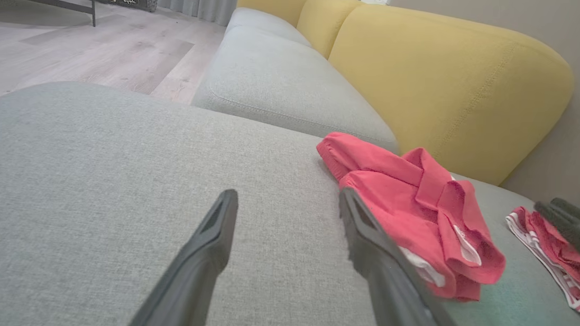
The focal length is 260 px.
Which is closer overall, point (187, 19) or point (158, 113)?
point (158, 113)

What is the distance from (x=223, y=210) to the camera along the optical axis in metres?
0.09

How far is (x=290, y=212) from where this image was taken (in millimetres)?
263

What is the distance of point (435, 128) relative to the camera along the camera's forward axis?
68.4cm

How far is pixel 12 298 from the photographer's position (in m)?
0.14

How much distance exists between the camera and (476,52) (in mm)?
623

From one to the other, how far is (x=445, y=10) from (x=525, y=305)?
1334 millimetres

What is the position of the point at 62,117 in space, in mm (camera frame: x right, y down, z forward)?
(-266, -54, 292)

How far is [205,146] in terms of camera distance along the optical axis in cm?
31.7

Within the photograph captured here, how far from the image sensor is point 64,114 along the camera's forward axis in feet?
0.98

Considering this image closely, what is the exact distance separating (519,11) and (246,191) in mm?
1132

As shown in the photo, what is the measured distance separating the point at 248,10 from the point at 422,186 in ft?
8.24

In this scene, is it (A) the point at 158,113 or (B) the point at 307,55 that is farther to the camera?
(B) the point at 307,55

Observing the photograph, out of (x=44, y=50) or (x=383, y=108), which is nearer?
(x=383, y=108)

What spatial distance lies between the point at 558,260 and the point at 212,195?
17.82 inches

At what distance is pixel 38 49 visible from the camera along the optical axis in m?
1.22

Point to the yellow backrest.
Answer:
(450, 78)

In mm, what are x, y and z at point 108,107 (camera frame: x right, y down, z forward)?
(-242, -74, 338)
